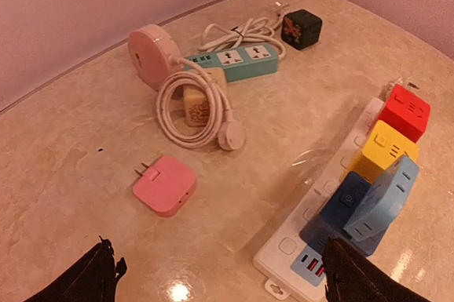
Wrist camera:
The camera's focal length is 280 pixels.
Operator: From the camera's spot, on which side of the teal power strip should I tell someone to look for the plug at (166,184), right or left?
Robot: Left
Operator: Coming at the teal power strip from the side nearest the gripper: is that from the left or right in the image?
Robot: Left
